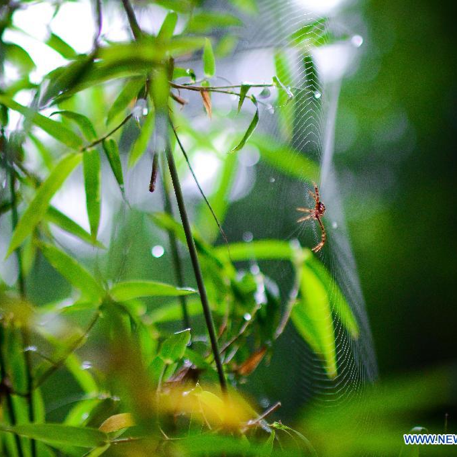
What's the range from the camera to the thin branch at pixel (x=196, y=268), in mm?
I'd estimate 264 mm.

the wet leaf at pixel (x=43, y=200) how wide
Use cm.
I'd estimate 0.9 cm.

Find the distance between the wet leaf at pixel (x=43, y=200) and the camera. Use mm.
Roughly 285 mm.

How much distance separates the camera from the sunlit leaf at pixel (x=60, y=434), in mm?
About 267 mm from the camera.

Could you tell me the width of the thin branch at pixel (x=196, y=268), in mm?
Best guess: 3 mm.

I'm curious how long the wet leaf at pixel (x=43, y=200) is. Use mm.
Probably 63 mm.

